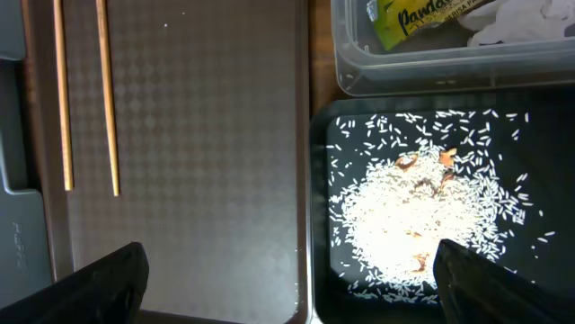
How big is the gap between the gripper tips and the black tray seen at (542, 144)?
9.4 inches.
